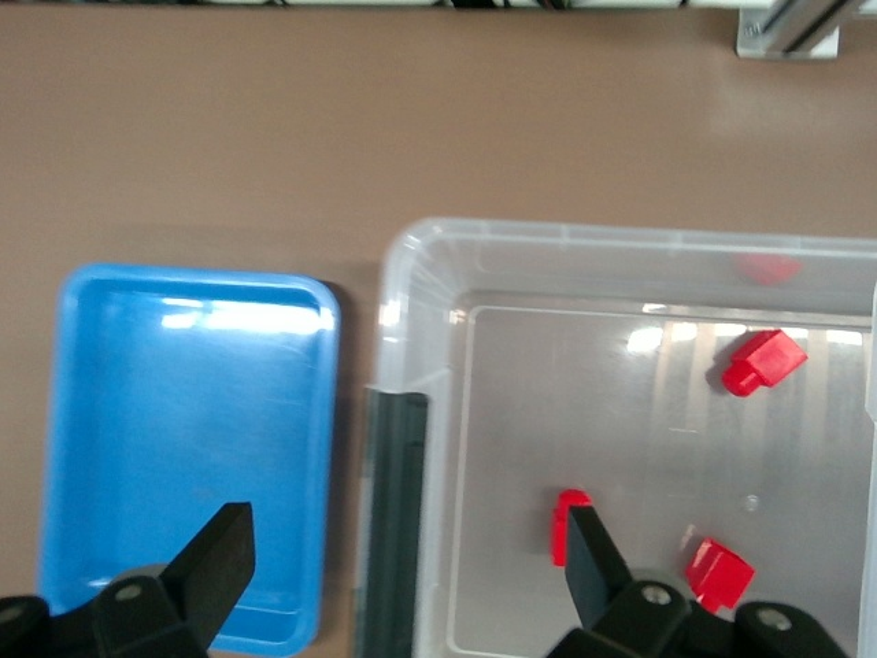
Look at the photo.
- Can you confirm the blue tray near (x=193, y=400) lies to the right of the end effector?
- No.
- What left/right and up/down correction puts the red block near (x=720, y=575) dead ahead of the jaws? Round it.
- Needs 9 in right and 6 in down to point at the red block near (x=720, y=575).
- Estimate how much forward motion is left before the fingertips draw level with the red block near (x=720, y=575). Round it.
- Approx. 9 in.
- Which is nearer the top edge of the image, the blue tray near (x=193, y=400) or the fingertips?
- The blue tray near (x=193, y=400) is nearer the top of the image than the fingertips.
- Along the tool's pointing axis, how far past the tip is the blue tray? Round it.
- Approx. 13 in.
